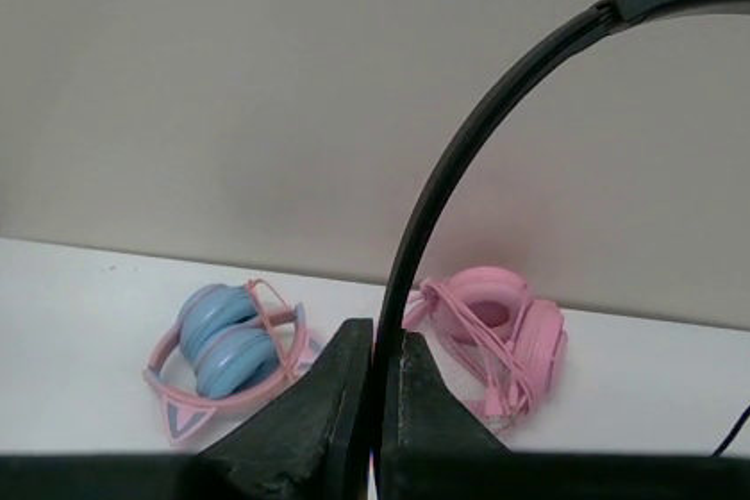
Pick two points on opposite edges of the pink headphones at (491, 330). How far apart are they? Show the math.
True span ≈ 15.3 cm
Edge pixels: (448, 279), (545, 393)
Apparent span = √((545 − 448)² + (393 − 279)²) = 150 px
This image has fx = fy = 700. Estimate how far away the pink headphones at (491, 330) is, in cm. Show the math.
Depth = focal length × true span / apparent span = 700 × 15.3 / 150 = 71.4 cm
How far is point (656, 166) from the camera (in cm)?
66.8
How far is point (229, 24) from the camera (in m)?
0.559
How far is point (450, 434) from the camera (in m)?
0.087
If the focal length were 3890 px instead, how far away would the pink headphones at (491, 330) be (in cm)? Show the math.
Depth = focal length × true span / apparent span = 3890 × 15.3 / 150 = 396.8 cm
